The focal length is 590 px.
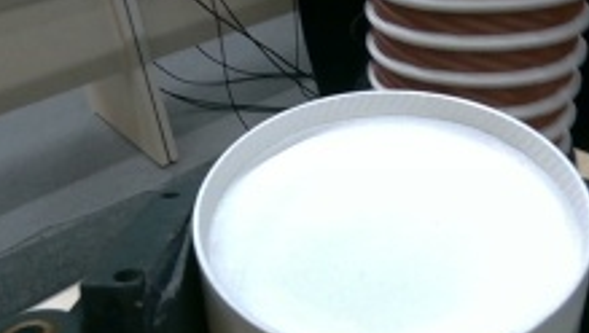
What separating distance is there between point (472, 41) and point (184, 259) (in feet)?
0.505

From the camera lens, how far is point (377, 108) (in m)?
0.105

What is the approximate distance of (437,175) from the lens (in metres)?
0.090

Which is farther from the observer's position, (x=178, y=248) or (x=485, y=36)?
(x=485, y=36)

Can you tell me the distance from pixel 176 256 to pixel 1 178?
2065mm

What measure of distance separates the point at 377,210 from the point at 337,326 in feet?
0.067

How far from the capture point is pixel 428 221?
8.4cm

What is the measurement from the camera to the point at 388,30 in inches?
8.67

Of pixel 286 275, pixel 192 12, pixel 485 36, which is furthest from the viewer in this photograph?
pixel 192 12

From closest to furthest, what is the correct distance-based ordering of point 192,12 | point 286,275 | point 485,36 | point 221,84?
1. point 286,275
2. point 485,36
3. point 192,12
4. point 221,84

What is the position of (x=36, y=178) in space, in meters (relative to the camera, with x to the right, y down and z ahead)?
(-0.810, 0.039, 1.906)

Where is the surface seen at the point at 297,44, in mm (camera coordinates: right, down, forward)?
(13, -402, 1933)

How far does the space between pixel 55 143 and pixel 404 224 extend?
7.093 feet

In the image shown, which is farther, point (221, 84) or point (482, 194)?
point (221, 84)

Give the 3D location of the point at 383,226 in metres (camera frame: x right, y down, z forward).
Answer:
(0.013, 0.009, 0.084)

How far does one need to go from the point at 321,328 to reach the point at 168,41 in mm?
1661

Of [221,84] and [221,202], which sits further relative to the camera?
[221,84]

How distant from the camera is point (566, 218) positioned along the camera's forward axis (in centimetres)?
8.2

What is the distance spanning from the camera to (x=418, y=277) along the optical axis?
77 mm

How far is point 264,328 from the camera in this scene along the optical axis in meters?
0.070

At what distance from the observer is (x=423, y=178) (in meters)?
0.090

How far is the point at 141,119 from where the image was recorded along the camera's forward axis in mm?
1783

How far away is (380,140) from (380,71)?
0.476 ft
